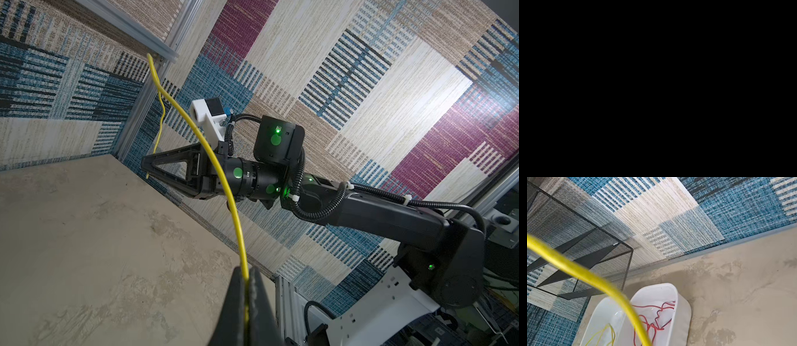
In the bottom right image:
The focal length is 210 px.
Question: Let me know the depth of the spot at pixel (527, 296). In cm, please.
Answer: 78.6 cm

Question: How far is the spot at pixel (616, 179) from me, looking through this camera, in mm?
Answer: 453 mm

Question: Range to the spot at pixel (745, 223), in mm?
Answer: 445 mm

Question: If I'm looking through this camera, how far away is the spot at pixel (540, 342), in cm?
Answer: 78.5 cm

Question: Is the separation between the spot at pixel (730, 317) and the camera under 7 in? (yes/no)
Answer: No

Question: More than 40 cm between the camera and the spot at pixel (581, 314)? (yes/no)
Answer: Yes

